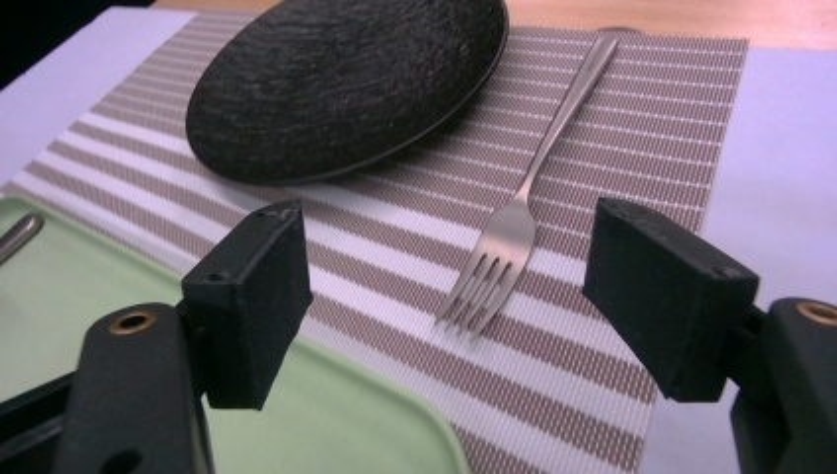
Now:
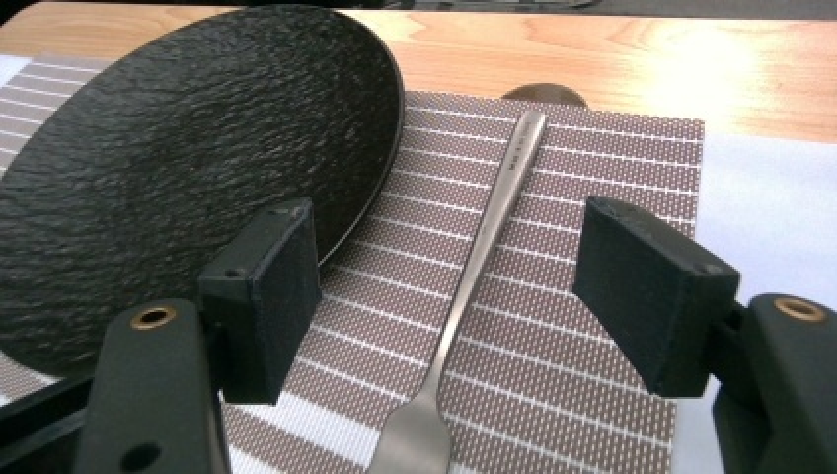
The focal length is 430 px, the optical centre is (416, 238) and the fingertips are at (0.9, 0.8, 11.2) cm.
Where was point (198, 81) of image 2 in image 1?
[340, 17]
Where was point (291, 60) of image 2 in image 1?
[414, 1]
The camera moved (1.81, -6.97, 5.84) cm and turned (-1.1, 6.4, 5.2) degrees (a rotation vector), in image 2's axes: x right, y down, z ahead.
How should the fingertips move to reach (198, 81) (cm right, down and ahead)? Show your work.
Same point in image 1: (340, 17)
Lens distortion: small
Without the rotation = (340, 17) rotated by (1.1, -6.4, -5.2) degrees = (267, 10)
Shift in y = 10 - 81 = -71 px
Pixels from centre = 10 - 238 = -228 px
Depth = (focal length * move down - pixels from centre * move ahead) / shift = (430 * (-6.97) - (-228) * 5.84) / (-71) = (-2997.1 - (-1331.52)) / (-71) = -1665.58 / (-71) = 23.5 cm
Right of the camera = (x - centre x) * depth / focal length = (198 - 416) * 23.5 / 430 = -11.9 cm
Down from the camera = (y - centre y) * depth / focal length = (81 - 238) * 23.5 / 430 = -8.6 cm
Offset = (right, down, depth) - fingertips = (-11.9, -8.6, 23.5) - (0.9, 0.8, 11.2) = (-12.8, -9.4, 12.3) cm
Between the fingers? no
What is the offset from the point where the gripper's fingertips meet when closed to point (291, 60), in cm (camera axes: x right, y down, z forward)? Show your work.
Same point in image 1: (414, 1)
Lens distortion: small
Without the rotation = (414, 1) rotated by (1.1, -6.4, -5.2) degrees = (343, -9)
Shift in y = -9 - 60 = -69 px
Pixels from centre = -9 - 238 = -247 px
Depth = (focal length * move down - pixels from centre * move ahead) / shift = (430 * (-6.97) - (-247) * 5.84) / (-69) = (-2997.1 - (-1442.48)) / (-69) = -1554.62 / (-69) = 22.5 cm
Right of the camera = (x - centre x) * depth / focal length = (291 - 416) * 22.5 / 430 = -6.5 cm
Down from the camera = (y - centre y) * depth / focal length = (60 - 238) * 22.5 / 430 = -9.3 cm
Offset = (right, down, depth) - fingertips = (-6.5, -9.3, 22.5) - (0.9, 0.8, 11.2) = (-7.4, -10.1, 11.3) cm
Between the fingers? no
